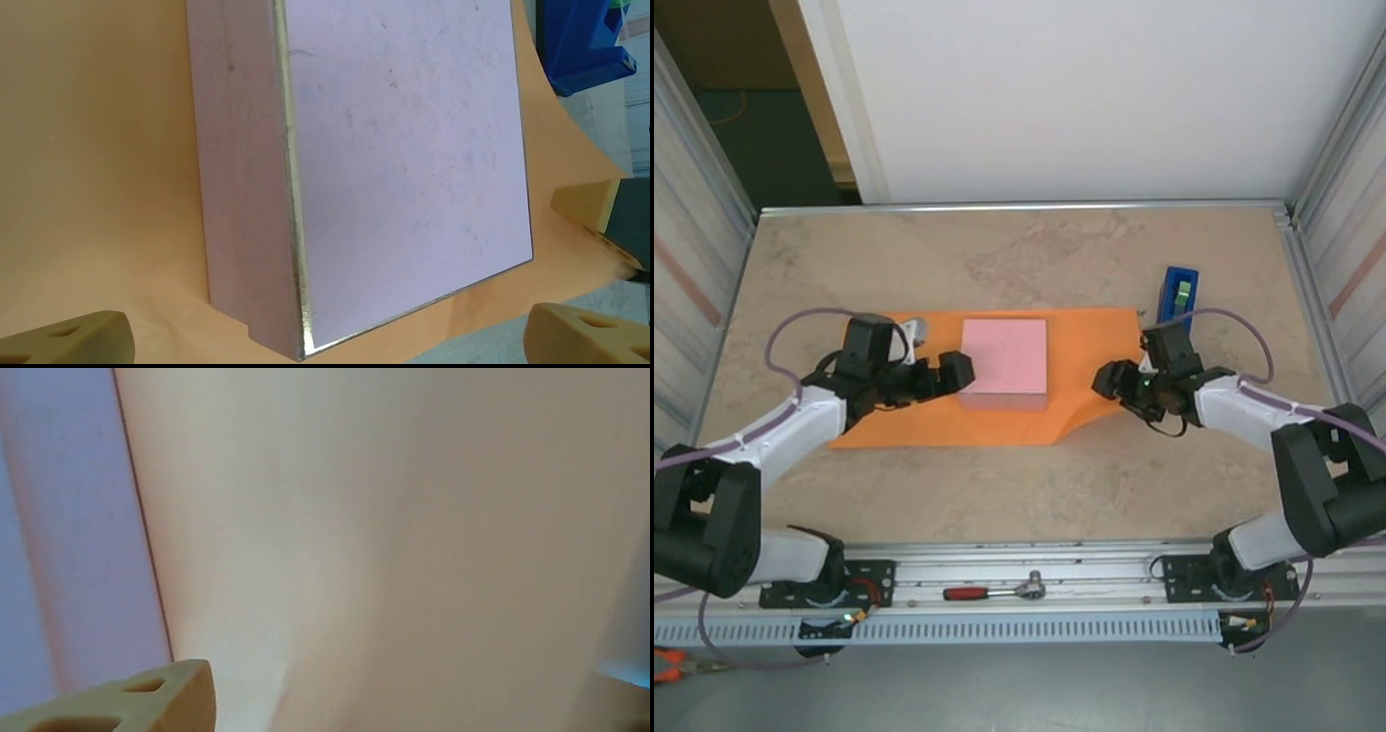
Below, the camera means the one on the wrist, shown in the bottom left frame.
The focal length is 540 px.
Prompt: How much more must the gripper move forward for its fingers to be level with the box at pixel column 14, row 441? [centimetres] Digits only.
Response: 7.0

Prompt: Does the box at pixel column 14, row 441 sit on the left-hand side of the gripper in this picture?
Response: yes

